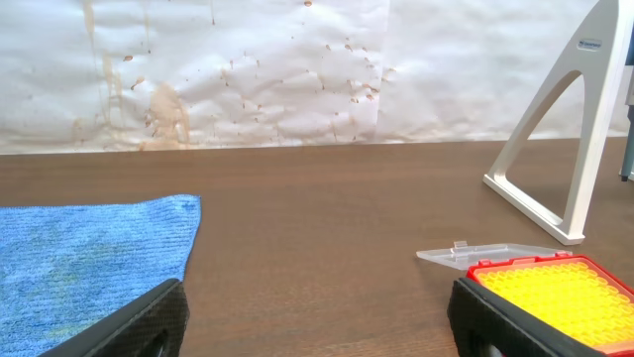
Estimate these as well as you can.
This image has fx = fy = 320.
Which is nearer to the fingers' tips: the cloth at pixel x=90, y=262 or the tip box at pixel x=555, y=298? Reply in plain English.
Measured against the cloth at pixel x=90, y=262 and the tip box at pixel x=555, y=298, the gripper tips sit closer to the tip box.

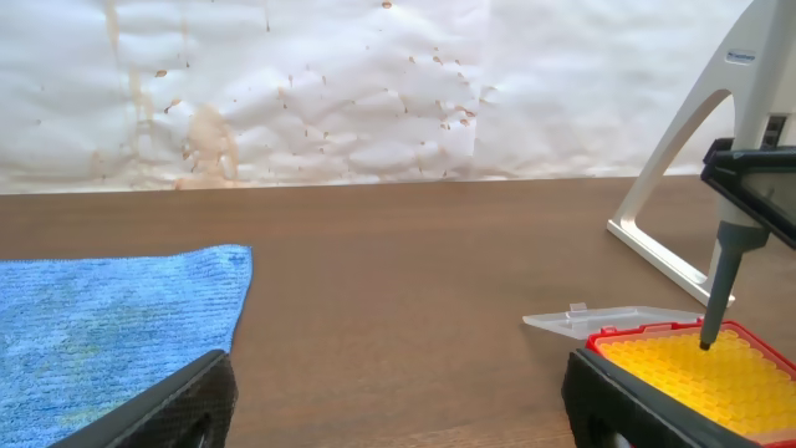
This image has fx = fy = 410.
Which is nearer to the fingers' tips: the pipette at pixel x=736, y=237 or the box at pixel x=697, y=366? Reply in plain English.
Measured against the pipette at pixel x=736, y=237 and the box at pixel x=697, y=366, the gripper tips sit closer to the pipette.

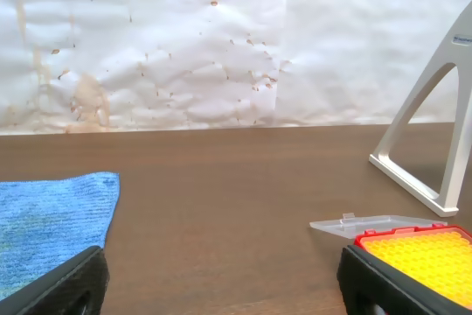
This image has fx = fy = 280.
Which is nearer to the fingers' tips: the tip box at pixel x=432, y=263 or the cloth at pixel x=25, y=220? Reply in plain English.
Measured against the tip box at pixel x=432, y=263 and the cloth at pixel x=25, y=220, the gripper tips sit closer to the tip box.

